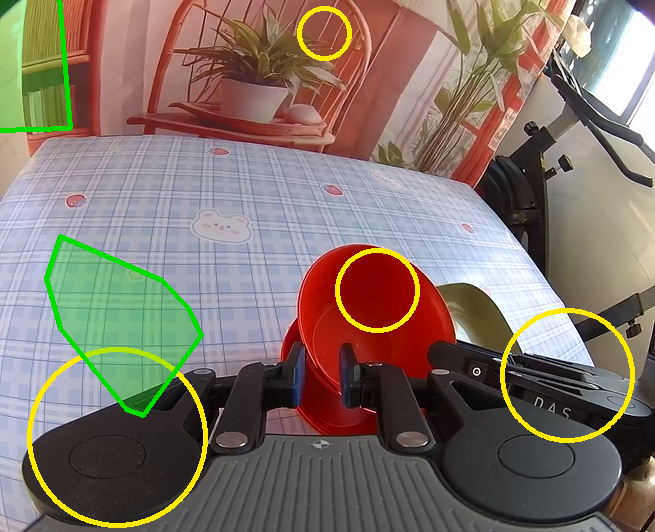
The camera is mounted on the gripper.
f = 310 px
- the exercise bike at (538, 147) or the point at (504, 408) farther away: The exercise bike at (538, 147).
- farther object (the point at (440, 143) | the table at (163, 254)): The point at (440, 143).
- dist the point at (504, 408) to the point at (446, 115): 0.749 m.
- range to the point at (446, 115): 0.625 m.
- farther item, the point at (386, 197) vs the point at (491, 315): The point at (386, 197).
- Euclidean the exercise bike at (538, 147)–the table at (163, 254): 0.973 m.
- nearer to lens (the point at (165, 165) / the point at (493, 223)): The point at (165, 165).
